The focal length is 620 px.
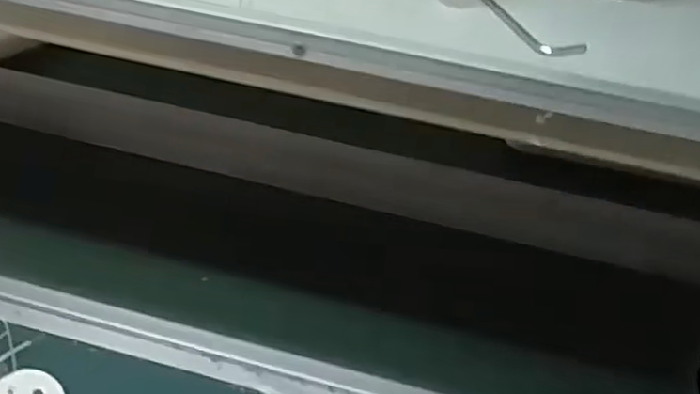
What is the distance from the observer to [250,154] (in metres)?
0.717

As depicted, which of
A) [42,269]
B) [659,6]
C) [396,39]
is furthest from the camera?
[42,269]

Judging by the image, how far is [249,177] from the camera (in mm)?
705

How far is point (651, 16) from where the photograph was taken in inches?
15.65

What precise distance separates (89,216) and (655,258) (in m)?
0.601

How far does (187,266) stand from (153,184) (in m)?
0.099

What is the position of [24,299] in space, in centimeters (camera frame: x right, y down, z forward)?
(-34.5, 10.9, 63.6)

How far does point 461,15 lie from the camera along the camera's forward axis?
0.366 metres

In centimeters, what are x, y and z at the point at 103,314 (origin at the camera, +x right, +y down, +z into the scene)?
(-26.3, 12.4, 64.9)

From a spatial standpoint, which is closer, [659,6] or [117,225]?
[659,6]

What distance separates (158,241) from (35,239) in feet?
0.454

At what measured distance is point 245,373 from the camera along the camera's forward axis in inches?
24.06

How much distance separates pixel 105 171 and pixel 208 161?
0.117m

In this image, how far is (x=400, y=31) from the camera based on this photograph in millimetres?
358

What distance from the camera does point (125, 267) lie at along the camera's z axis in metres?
0.678

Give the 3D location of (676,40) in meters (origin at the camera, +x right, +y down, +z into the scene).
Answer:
(0.186, -0.092, 0.384)

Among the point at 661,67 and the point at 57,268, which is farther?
the point at 57,268

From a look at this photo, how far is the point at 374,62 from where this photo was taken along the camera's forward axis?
0.351 meters

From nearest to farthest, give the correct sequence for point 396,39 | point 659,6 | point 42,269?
point 396,39 → point 659,6 → point 42,269

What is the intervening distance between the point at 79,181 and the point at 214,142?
0.159 meters

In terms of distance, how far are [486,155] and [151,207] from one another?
16.17 inches

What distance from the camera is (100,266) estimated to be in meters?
0.675
